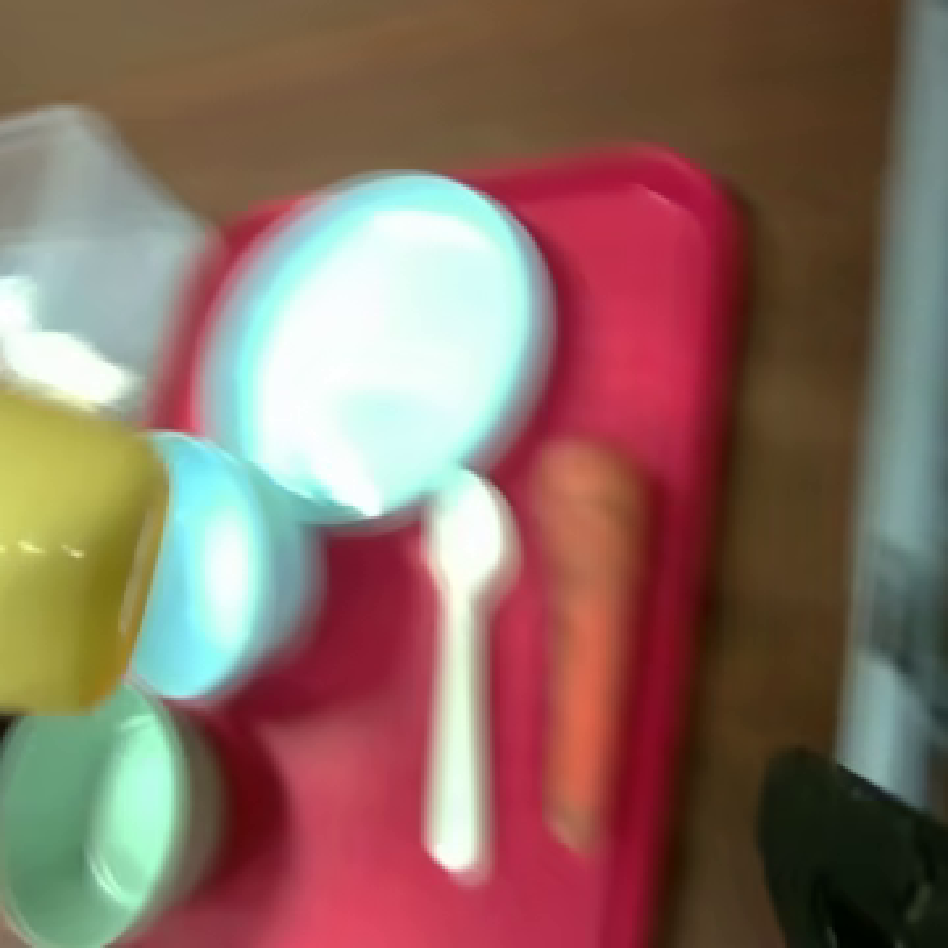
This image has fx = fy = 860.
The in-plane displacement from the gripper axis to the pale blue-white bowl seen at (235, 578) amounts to 59 millimeters left and 129 millimeters down.
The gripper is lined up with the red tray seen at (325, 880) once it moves 18 millimeters left and 233 millimeters down.
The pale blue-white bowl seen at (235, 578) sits 290 millimeters from the gripper's fingertips.
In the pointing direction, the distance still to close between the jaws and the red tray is 182 millimeters.
